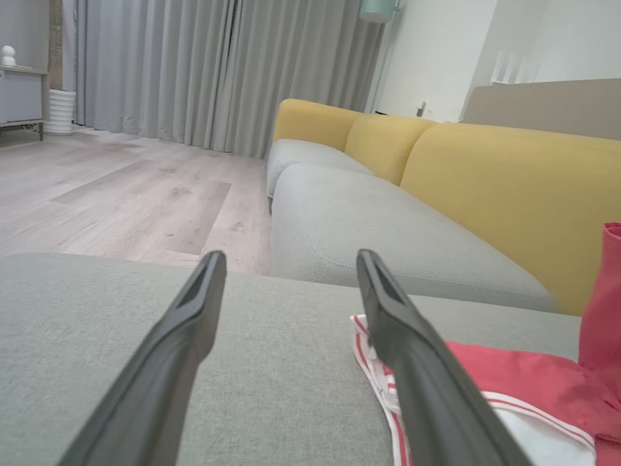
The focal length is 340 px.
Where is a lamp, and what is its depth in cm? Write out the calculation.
Location: (379, 4)
Edges: (360, 5), (397, 5)
Size in the image = 397 - 360 = 37 px
Real size ≈ 31.1 cm
Depth = focal length × real size / size in the image = 340 × 31.1 / 37 = 285.8 cm
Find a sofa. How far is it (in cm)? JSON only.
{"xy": [535, 192], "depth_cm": 85.2}
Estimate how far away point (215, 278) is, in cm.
9.3
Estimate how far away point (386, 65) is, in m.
3.095
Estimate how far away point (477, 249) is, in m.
0.790
